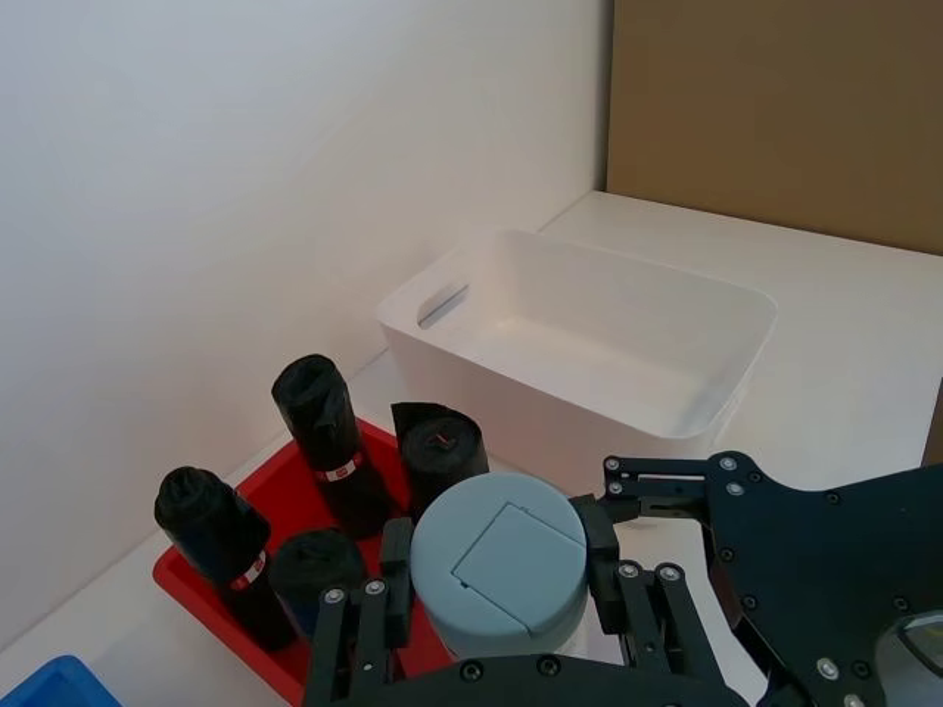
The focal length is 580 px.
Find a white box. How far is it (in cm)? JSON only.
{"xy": [444, 295], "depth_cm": 59.4}
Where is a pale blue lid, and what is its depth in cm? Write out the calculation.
Pixel: (509, 566)
Edge pixels: (410, 569), (585, 558)
Size in the image = √((585 - 410)² + (569 - 558)²) = 175 px
True size ≈ 4.9 cm
Depth = focal length × true size / size in the image = 580 × 4.9 / 175 = 16.2 cm
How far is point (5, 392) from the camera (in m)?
0.37
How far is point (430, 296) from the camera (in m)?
0.58
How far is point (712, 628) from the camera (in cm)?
38.5
